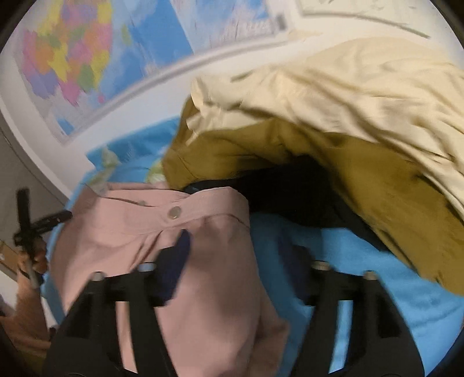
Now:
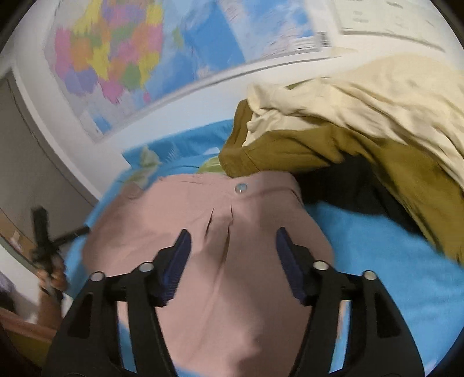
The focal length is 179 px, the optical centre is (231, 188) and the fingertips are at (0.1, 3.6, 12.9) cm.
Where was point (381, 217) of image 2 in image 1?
[344, 231]
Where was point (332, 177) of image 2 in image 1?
[288, 187]
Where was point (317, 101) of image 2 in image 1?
[262, 92]
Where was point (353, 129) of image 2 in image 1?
[304, 124]
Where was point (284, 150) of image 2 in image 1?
[223, 151]
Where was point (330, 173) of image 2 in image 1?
[284, 183]
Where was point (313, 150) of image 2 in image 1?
[253, 151]
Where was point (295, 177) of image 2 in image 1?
[240, 191]
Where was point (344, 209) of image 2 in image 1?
[303, 225]
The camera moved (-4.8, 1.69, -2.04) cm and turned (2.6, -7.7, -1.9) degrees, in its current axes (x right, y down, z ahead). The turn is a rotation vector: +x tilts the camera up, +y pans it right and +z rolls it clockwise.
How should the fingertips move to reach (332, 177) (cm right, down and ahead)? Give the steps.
Match in image 1: (288, 187)
Lens distortion: too large to triangulate
Depth by eye ~ 18.1 cm
Right of the camera ~ 11.6 cm
Down from the camera ~ -1.4 cm
Offset = (right, down, depth) - fingertips = (11.6, -1.4, 18.1) - (0.1, 3.6, 12.9) = (11.5, -5.0, 5.2) cm
Between the fingers? no
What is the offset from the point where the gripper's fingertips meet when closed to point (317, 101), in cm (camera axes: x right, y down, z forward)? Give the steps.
Match in image 1: (262, 92)
Lens distortion: too large to triangulate
Depth by eye ~ 18.7 cm
Right of the camera ~ 10.8 cm
Down from the camera ~ -11.0 cm
Offset = (right, down, depth) - fingertips = (10.8, -11.0, 18.7) - (0.1, 3.6, 12.9) = (10.7, -14.6, 5.8) cm
Between the fingers? no
